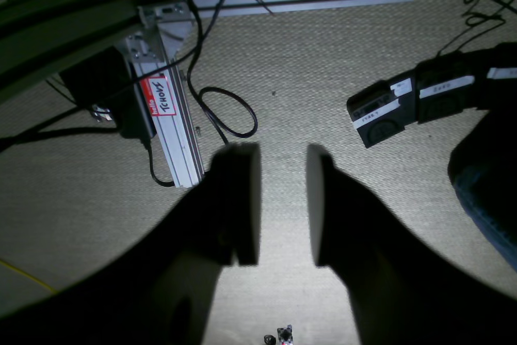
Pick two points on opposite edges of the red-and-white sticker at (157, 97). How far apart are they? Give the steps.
Real size ≈ 5.5 cm
Edges: (146, 101), (171, 93)
Size in the image = √((171 - 146)² + (101 - 93)²) = 26 px
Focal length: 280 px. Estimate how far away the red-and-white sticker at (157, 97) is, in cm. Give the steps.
Depth = focal length · real size / size in the image = 280 · 5.5 / 26 = 59.2 cm
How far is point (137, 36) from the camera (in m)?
0.495
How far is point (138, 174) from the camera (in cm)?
79.0
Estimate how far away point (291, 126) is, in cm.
67.4
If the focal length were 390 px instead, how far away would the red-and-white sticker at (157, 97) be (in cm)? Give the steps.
Depth = focal length · real size / size in the image = 390 · 5.5 / 26 = 82.5 cm
